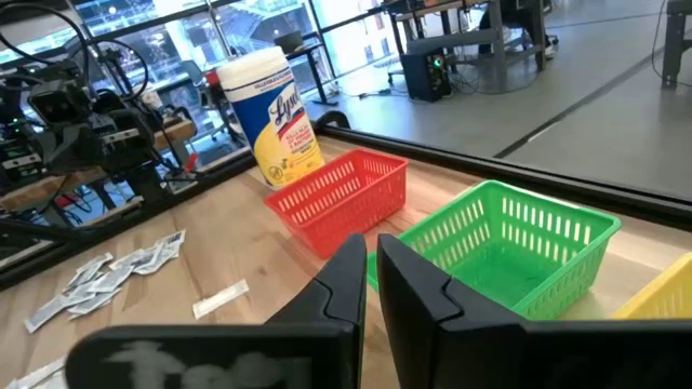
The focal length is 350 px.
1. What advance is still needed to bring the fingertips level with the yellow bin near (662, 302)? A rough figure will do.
6 centimeters
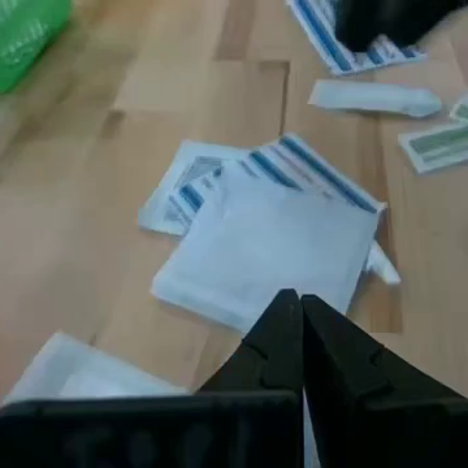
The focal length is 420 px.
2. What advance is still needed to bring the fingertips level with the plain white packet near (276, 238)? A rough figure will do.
5 centimeters
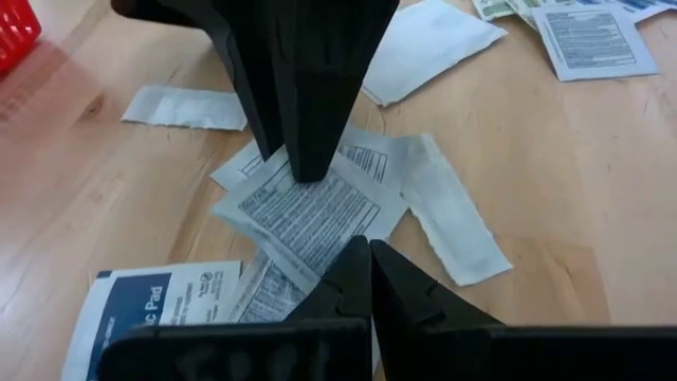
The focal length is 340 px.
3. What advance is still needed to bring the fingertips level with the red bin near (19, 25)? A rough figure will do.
10 centimeters
